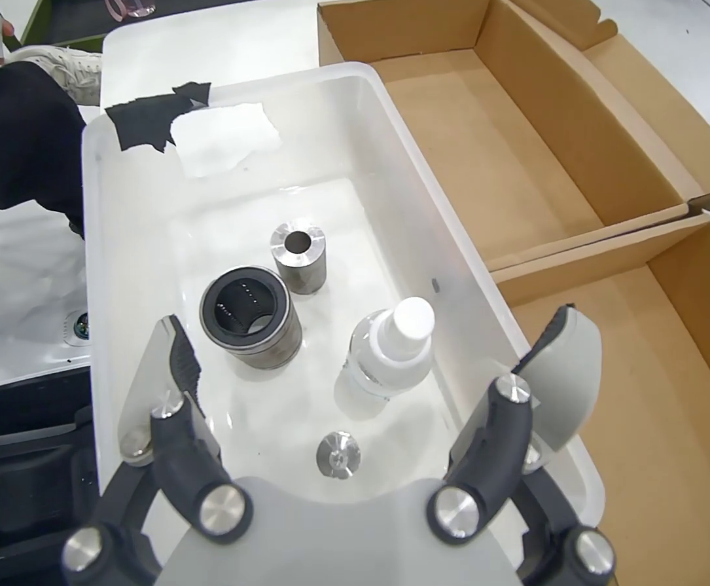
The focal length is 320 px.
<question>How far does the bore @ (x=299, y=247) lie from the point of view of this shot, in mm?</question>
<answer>222 mm.</answer>
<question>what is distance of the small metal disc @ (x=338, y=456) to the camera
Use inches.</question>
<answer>6.7 in.</answer>
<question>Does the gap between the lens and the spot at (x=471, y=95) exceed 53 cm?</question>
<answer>No.</answer>
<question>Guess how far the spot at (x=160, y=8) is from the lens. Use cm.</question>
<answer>69.9 cm.</answer>
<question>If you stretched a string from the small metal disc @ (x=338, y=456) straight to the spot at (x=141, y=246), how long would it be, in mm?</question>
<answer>223 mm.</answer>
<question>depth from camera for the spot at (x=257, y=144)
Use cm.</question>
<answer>24.2 cm.</answer>
